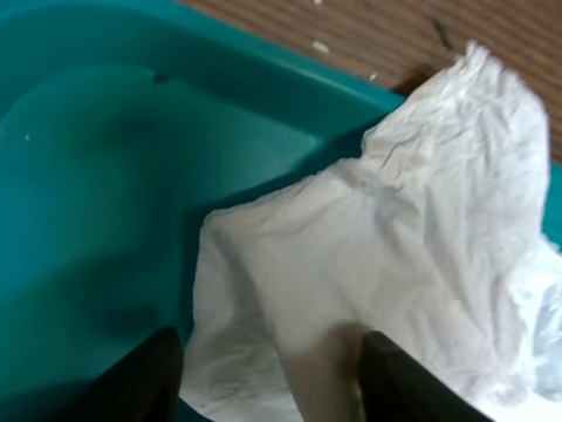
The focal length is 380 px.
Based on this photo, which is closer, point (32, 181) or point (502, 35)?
point (32, 181)

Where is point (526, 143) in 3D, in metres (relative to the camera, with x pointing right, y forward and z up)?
(0.064, 0.099, 0.017)

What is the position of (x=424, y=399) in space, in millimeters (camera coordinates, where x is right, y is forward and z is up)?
(23, 62, -31)

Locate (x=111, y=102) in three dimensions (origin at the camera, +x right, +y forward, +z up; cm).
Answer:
(-4.7, 10.5, 3.0)

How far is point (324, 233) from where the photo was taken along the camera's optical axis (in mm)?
96

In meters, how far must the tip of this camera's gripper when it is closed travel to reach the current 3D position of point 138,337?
0.043

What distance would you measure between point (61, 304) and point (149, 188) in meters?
0.042

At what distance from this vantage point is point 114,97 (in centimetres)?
10.5

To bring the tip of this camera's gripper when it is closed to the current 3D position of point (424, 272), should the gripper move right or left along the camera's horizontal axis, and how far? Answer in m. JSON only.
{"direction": "right", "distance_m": 0.039}

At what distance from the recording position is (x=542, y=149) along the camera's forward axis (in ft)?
0.329

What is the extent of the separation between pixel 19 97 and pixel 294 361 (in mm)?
98

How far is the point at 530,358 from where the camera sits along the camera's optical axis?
0.370 ft

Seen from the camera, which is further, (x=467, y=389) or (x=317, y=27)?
(x=317, y=27)

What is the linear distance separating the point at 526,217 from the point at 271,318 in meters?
0.071

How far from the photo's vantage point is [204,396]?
3.76 inches

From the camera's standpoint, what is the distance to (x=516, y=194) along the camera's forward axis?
0.100 metres

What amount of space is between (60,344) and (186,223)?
1.98 inches

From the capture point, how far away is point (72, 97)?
10.2 centimetres

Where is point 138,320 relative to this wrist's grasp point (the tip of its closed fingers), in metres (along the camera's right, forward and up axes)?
(-0.039, 0.016, 0.002)

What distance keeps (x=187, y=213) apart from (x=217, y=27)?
2.00 inches

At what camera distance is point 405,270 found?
0.096 meters

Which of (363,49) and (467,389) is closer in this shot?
(467,389)

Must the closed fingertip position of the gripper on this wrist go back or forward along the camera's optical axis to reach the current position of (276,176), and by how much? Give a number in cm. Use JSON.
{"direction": "forward", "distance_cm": 2.0}

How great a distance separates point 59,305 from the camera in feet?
0.350
